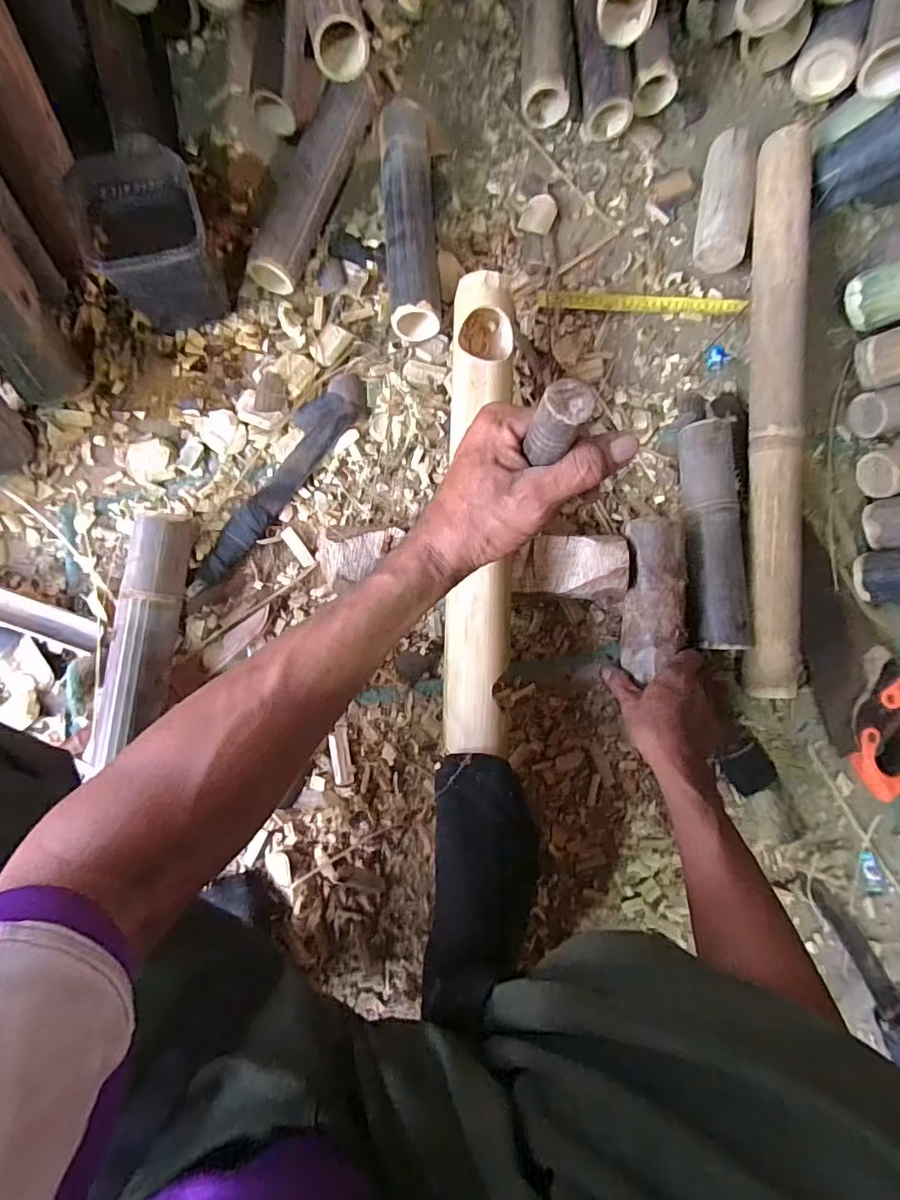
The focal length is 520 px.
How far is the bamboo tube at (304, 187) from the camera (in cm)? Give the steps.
Edge pixels: (364, 74), (266, 291)
Real size ~ 27.6 cm
Size in pixels = sqrt((364 - 266)**2 + (291 - 74)**2) = 238 px
Depth = focal length * real size / size in pixels = 520 * 27.6 / 238 = 60.3 cm
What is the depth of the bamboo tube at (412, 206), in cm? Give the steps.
Edge pixels: (400, 98), (417, 343)
Real size ~ 28.6 cm
Size in pixels = sqrt((417 - 400)**2 + (343 - 98)**2) = 246 px
Depth = focal length * real size / size in pixels = 520 * 28.6 / 246 = 60.5 cm
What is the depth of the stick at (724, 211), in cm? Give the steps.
Edge pixels: (737, 127), (715, 276)
Real size ~ 18.9 cm
Size in pixels = sqrt((737 - 715)**2 + (276 - 127)**2) = 151 px
Depth = focal length * real size / size in pixels = 520 * 18.9 / 151 = 65.1 cm
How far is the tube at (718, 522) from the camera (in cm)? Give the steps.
Edge pixels: (702, 419), (722, 651)
Real size ~ 27.0 cm
Size in pixels = sqrt((722 - 702)**2 + (651 - 419)**2) = 233 px
Depth = focal length * real size / size in pixels = 520 * 27.0 / 233 = 60.3 cm
